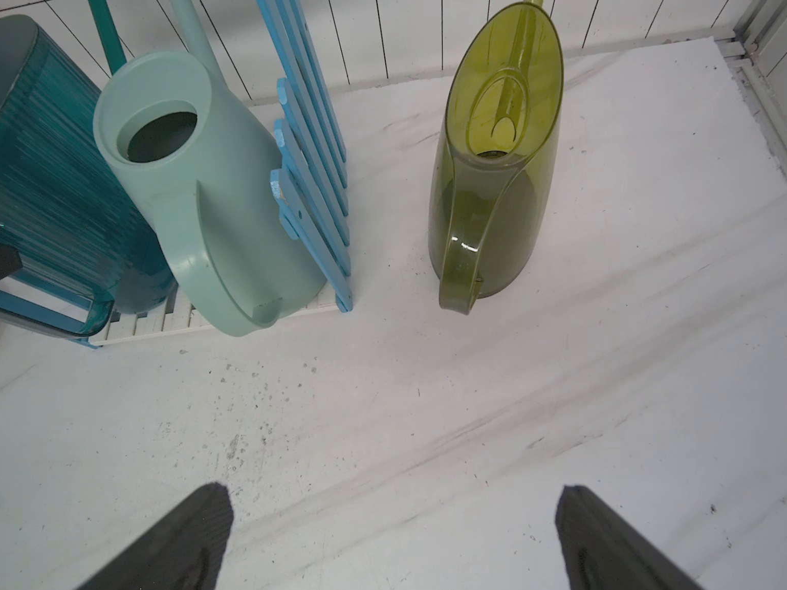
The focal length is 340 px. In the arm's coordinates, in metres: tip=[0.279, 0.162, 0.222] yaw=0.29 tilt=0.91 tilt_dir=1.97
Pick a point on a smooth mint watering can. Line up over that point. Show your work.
Smooth mint watering can: pixel (190, 152)
Going straight down, the gripper lands at: (434, 489)
Offset right in the image: about -0.130 m
Offset up in the image: about 0.169 m
Image right, in the arm's axes = (cos(yaw), sin(yaw)) = (cos(0.29), sin(0.29)) = (0.958, 0.286)
Image up, in the arm's axes = (-sin(yaw), cos(yaw)) = (-0.286, 0.958)
Move = offset right * image right + offset up * image up = -0.130 * (0.958, 0.286) + 0.169 * (-0.286, 0.958) = (-0.173, 0.125) m
New position = tip + move = (0.279, 0.162) + (-0.173, 0.125) = (0.106, 0.287) m
Length of the move = sqrt((-0.173)^2 + 0.125^2) = 0.213 m
Lined up to begin with (within 0.02 m)? 0.213 >= 0.02, so no
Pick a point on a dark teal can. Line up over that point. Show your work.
Dark teal can: pixel (16, 182)
Going straight down, the gripper lands at: (434, 489)
Offset right in the image: about -0.282 m
Offset up in the image: about 0.182 m
Image right, in the arm's axes = (cos(yaw), sin(yaw)) = (cos(0.29), sin(0.29)) = (0.958, 0.286)
Image up, in the arm's axes = (-sin(yaw), cos(yaw)) = (-0.286, 0.958)
Move = offset right * image right + offset up * image up = -0.282 * (0.958, 0.286) + 0.182 * (-0.286, 0.958) = (-0.322, 0.094) m
New position = tip + move = (0.279, 0.162) + (-0.322, 0.094) = (-0.043, 0.256) m
Length of the move = sqrt((-0.322)^2 + 0.094^2) = 0.335 m
Lined up to begin with (within 0.02 m)? 0.335 >= 0.02, so no
